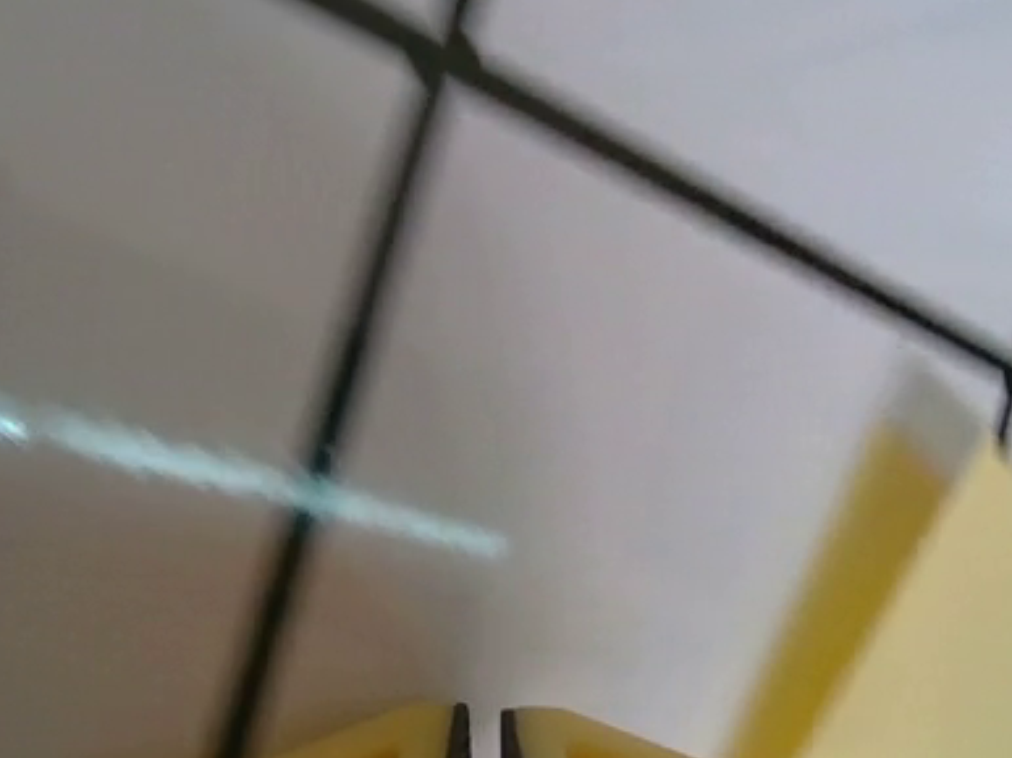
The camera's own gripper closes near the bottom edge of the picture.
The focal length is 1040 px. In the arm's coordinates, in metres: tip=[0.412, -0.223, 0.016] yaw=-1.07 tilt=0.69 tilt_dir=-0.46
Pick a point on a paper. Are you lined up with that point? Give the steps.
Paper: pixel (989, 659)
Going straight down, the gripper lands at: (450, 729)
Gap right in the image ≈ 0.090 m
Gap up in the image ≈ -0.012 m (measured in the arm's xy plane; from this camera angle, the point appears above the landing spot)
Image right, in the arm's axes = (cos(yaw), sin(yaw)) = (cos(-1.07), sin(-1.07)) = (0.480, -0.877)
Image up, in the arm's axes = (-sin(yaw), cos(yaw)) = (0.877, 0.480)
Move = gap right × image right + gap up × image up = 0.090 × (0.480, -0.877) + (-0.012) × (0.877, 0.480) = (0.033, -0.085) m
New position = tip + move = (0.412, -0.223) + (0.033, -0.085) = (0.445, -0.308) m
Length of the move = √(0.033² + (-0.085)²) = 0.091 m
Lined up (within 0.02 m)? 0.091 ≥ 0.02, so no
